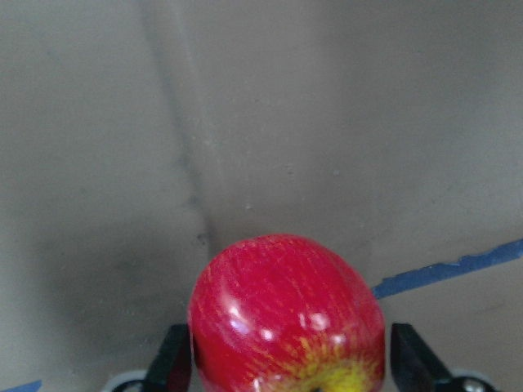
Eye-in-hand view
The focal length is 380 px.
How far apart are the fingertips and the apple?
About 4 centimeters

